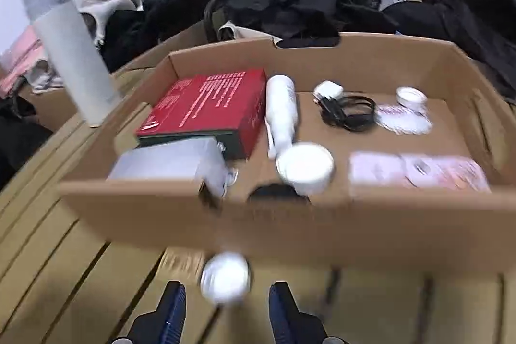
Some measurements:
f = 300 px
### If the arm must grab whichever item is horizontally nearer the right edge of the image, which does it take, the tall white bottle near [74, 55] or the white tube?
the white tube

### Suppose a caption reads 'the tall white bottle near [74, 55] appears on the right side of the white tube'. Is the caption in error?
yes

